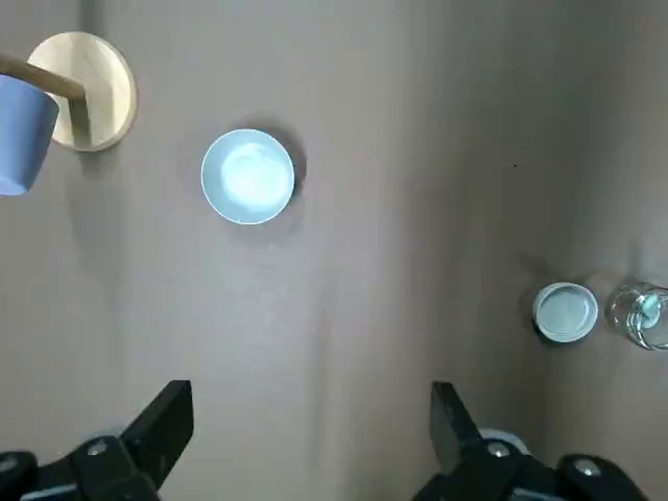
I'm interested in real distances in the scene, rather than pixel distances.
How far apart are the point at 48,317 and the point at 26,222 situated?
0.470 feet

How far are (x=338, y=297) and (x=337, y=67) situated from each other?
313mm

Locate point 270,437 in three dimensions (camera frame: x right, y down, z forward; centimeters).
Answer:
(-10.1, 28.2, 62.6)

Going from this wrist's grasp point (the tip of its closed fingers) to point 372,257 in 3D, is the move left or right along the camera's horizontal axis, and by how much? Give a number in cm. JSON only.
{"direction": "right", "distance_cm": 5.9}

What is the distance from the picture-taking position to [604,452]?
61.6 centimetres

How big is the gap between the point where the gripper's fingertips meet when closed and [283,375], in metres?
0.47

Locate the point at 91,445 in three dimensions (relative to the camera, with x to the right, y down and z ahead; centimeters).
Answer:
(-5.9, 4.5, 9.7)

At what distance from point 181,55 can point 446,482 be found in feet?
1.95

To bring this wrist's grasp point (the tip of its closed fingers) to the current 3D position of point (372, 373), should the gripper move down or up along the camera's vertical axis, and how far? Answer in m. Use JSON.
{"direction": "down", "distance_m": 0.123}

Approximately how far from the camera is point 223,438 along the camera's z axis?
24.75 inches

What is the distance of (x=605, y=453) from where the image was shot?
61.6cm

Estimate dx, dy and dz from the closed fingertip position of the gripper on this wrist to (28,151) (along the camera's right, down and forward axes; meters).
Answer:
(-0.306, -0.158, 0.255)

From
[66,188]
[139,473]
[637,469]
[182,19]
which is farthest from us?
[637,469]

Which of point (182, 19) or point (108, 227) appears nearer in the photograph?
point (182, 19)

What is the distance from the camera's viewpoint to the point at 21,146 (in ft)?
1.32

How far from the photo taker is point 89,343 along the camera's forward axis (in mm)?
607

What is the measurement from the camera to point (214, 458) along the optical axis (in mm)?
635

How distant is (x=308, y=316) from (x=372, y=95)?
318 mm

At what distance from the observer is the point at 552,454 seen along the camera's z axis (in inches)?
24.34

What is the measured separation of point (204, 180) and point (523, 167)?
0.43m

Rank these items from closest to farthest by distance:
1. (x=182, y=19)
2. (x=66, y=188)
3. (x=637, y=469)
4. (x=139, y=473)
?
1. (x=139, y=473)
2. (x=182, y=19)
3. (x=66, y=188)
4. (x=637, y=469)

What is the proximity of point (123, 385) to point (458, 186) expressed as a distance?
57.8 cm

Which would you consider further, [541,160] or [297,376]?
[297,376]

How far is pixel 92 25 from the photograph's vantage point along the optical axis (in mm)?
529

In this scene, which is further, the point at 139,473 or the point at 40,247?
the point at 40,247

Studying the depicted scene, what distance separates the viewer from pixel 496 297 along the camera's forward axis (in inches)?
22.77

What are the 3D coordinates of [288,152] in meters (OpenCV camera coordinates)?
(-0.064, -0.141, 0.551)
